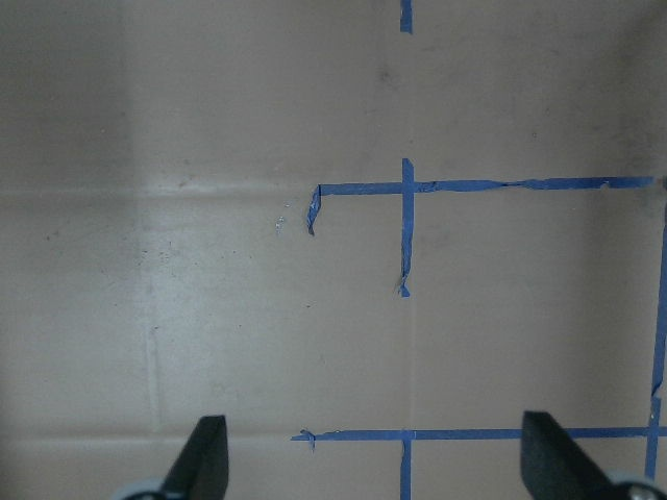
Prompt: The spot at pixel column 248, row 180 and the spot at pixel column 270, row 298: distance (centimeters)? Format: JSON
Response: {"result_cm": 11.2}

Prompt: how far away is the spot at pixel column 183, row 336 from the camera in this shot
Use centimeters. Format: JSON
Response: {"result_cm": 46.8}

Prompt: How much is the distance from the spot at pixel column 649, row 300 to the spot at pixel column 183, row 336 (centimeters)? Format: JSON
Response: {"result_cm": 44.3}

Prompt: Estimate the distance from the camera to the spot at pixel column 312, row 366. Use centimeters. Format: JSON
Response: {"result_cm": 46.9}

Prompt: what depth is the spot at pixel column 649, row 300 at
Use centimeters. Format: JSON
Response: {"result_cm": 45.3}

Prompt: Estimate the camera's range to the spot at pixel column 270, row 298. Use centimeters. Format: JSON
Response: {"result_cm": 46.1}

